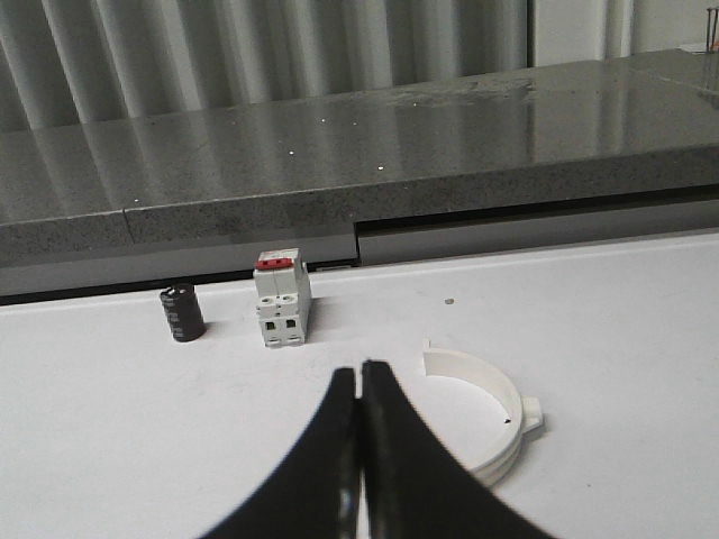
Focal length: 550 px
**Question:** Which is the far one, pixel (378, 313) or pixel (544, 523)?
**Answer:** Pixel (378, 313).

**Question:** How far is pixel (130, 519) from me, looking through this camera? Round it.
**Answer:** 34 cm.

**Question:** Can you estimate how far pixel (378, 313) is from pixel (130, 519)? Round it.
**Answer:** 26 cm.

**Question:** What depth does the camera see pixel (399, 298) at? Round it.
**Answer:** 53 cm.

**Question:** How big is the depth gap between pixel (81, 101) and pixel (536, 463)? Round it.
**Answer:** 77 cm.

**Question:** Give the depth of pixel (421, 493) relative to the camera. Round it.
**Answer:** 7 cm.

